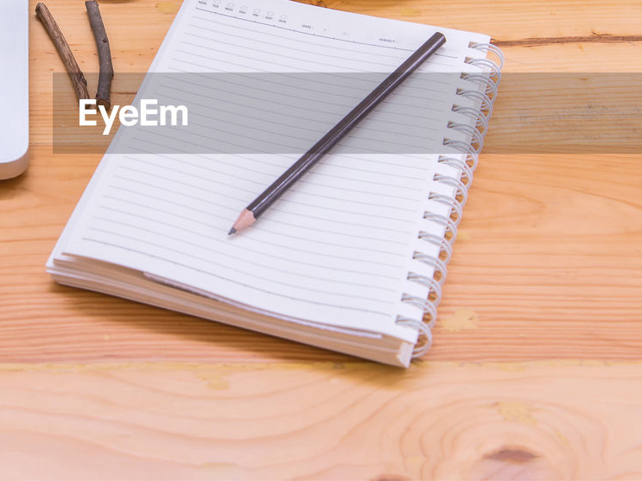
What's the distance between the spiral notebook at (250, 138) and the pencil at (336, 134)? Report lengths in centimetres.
3.8 cm or so.
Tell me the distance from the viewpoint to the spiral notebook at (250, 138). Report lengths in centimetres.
Its depth is about 53.6 cm.
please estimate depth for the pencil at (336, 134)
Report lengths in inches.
Looks like 20.8 in.
